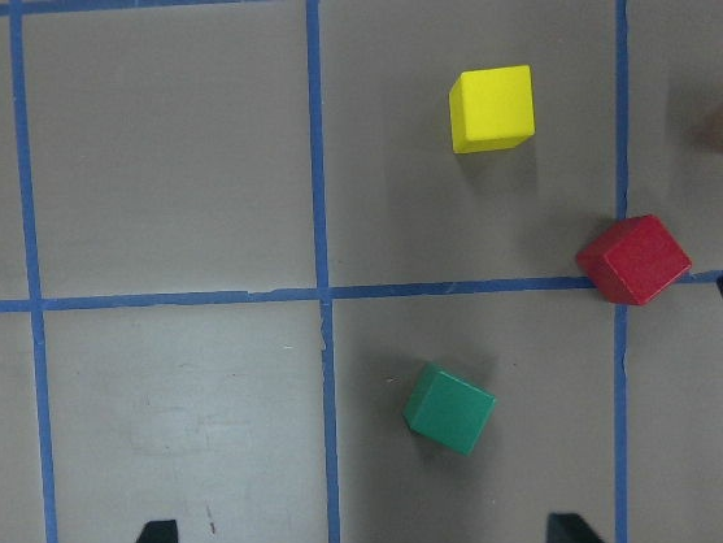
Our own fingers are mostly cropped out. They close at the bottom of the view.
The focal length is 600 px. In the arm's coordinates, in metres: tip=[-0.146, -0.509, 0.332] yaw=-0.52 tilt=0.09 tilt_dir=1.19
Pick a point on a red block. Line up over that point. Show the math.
Red block: pixel (635, 259)
Spot straight below the gripper: (335, 374)
Gap right in the image ≈ 0.219 m
Gap up in the image ≈ 0.087 m
Image right, in the arm's axes = (cos(yaw), sin(yaw)) = (cos(-0.52), sin(-0.52)) = (0.868, -0.497)
Image up, in the arm's axes = (-sin(yaw), cos(yaw)) = (0.497, 0.868)
Move = gap right × image right + gap up × image up = 0.219 × (0.868, -0.497) + 0.087 × (0.497, 0.868) = (0.233, -0.033) m
New position = tip + move = (-0.146, -0.509) + (0.233, -0.033) = (0.087, -0.542) m
Distance to move = √(0.233² + (-0.033)²) = 0.235 m
Lined up before moving (within 0.02 m)? 0.235 ≥ 0.02, so no
